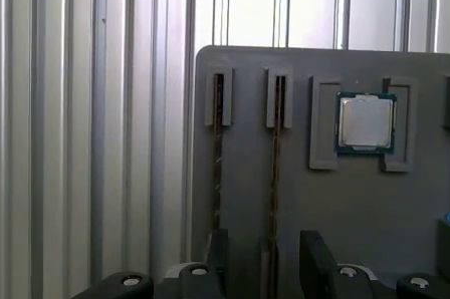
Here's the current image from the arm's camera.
If the grey parts holder located at 375,208 were pushed sideways toward the image's nearest edge, would it go right or left?

right

If an object at the centre and the grey parts holder located at 375,208 were listed from left to right, would the grey parts holder located at 375,208 be listed after or before the centre object?

after

